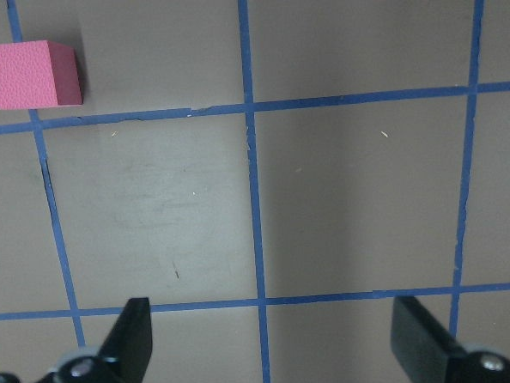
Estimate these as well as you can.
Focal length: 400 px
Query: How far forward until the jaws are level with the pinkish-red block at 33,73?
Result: 23.4 centimeters along the approach axis.
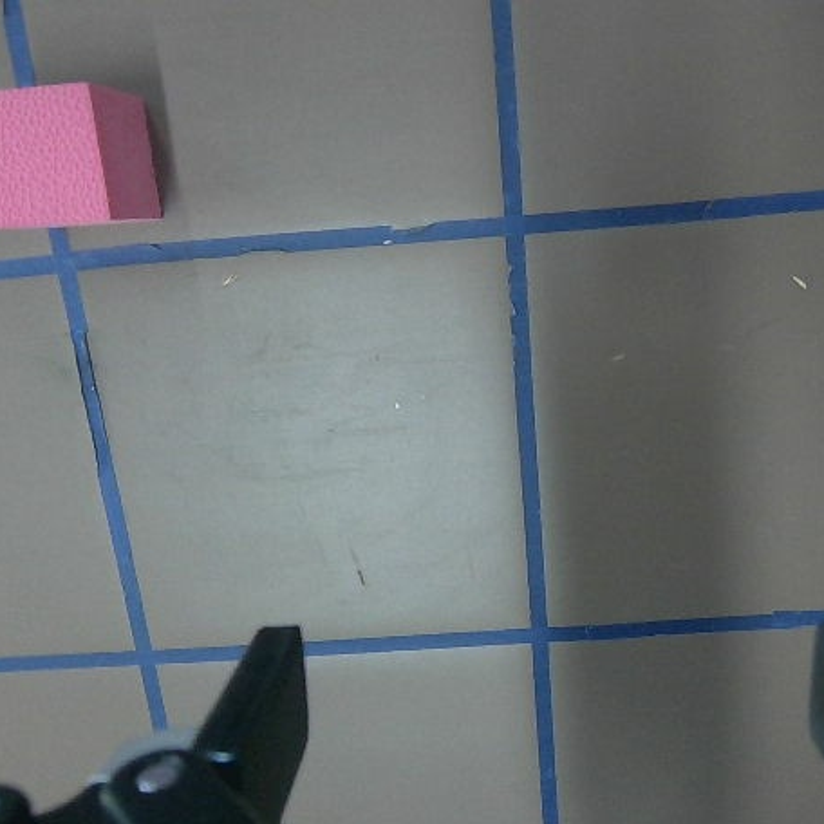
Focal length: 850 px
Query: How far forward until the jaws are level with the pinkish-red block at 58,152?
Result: 23.3 centimeters along the approach axis.
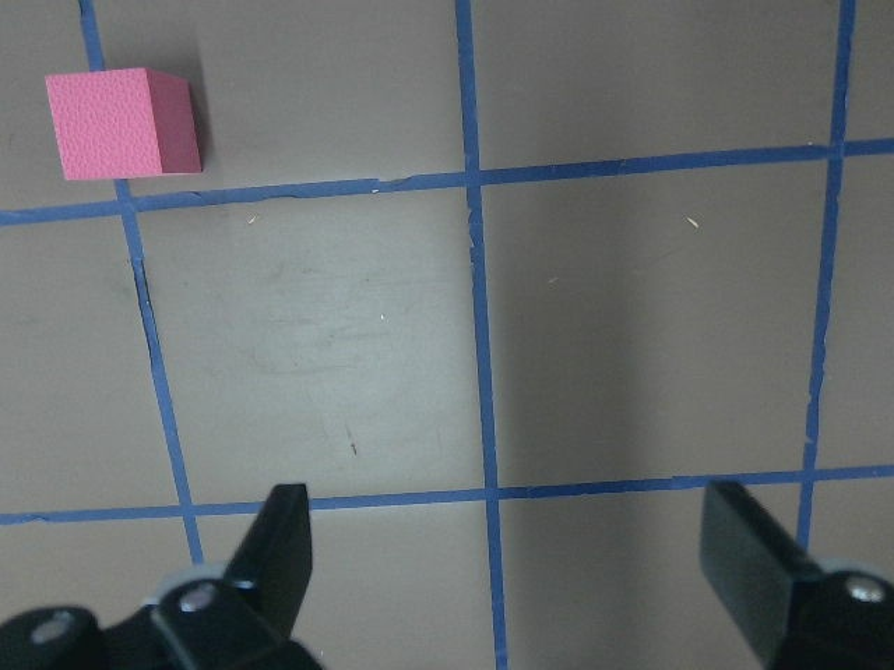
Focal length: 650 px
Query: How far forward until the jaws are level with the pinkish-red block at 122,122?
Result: 23.5 centimeters along the approach axis.
